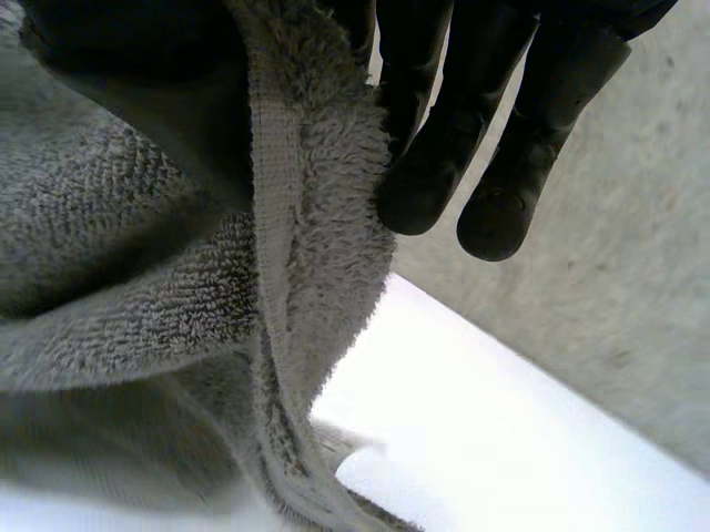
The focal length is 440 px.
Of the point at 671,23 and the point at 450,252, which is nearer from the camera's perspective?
the point at 671,23

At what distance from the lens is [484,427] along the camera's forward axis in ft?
1.50

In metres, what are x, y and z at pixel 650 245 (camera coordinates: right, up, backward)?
(0.378, 0.021, -0.546)

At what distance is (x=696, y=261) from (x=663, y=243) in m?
0.04

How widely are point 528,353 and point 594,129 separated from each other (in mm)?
325

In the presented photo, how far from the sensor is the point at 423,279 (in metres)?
0.75

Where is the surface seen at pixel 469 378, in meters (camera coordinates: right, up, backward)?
(0.142, -0.140, -0.524)

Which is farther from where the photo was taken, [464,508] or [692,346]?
[692,346]

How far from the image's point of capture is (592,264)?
587mm

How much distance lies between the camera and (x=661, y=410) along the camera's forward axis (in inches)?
21.51

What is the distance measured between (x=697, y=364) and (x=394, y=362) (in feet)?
1.22

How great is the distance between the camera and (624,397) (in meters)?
0.57

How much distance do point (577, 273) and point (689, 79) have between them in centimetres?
26.4

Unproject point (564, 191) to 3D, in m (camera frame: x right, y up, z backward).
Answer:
(0.296, 0.099, -0.605)

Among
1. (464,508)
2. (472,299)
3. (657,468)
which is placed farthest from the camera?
(472,299)

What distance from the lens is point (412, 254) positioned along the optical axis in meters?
0.76

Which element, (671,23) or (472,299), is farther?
(472,299)

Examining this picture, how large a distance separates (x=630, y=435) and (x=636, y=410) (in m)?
0.04

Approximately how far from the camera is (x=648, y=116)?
541 millimetres

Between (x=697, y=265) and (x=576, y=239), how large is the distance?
0.447 feet

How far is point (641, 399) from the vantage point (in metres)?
0.56

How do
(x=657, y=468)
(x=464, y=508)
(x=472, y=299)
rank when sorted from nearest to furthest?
(x=464, y=508), (x=657, y=468), (x=472, y=299)

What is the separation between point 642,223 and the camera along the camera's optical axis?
55.0 cm
